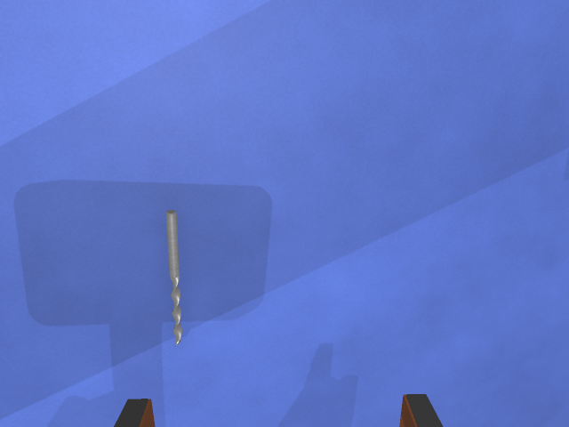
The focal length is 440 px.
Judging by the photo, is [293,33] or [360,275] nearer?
[293,33]

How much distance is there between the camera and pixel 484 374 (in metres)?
0.25

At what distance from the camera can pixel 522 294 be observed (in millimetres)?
224

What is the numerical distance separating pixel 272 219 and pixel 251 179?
0.02 meters

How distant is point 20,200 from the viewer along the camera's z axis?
14.1cm

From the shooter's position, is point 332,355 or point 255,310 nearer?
point 255,310

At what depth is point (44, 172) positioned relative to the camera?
0.14 m

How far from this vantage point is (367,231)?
0.595ft

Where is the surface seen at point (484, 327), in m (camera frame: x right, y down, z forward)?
(0.104, 0.059, 0.229)

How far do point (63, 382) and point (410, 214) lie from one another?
15.8 cm

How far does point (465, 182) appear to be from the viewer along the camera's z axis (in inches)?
7.17

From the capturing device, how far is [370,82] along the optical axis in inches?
5.98

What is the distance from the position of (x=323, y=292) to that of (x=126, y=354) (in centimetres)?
8.5

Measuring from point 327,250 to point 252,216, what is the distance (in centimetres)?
3.7

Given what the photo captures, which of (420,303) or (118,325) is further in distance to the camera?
(420,303)

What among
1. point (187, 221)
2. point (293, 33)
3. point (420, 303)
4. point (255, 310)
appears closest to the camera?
point (293, 33)

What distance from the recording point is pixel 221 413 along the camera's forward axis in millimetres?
210

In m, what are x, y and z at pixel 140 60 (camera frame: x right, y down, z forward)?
(-0.043, -0.045, 0.131)

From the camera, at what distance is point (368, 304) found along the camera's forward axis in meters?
0.20

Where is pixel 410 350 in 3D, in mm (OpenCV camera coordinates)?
(64, 69, 223)

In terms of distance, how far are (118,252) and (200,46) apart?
7.7 centimetres

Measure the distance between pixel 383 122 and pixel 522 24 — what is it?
2.32 inches

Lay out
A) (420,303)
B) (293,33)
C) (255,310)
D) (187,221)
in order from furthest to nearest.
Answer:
(420,303)
(255,310)
(187,221)
(293,33)
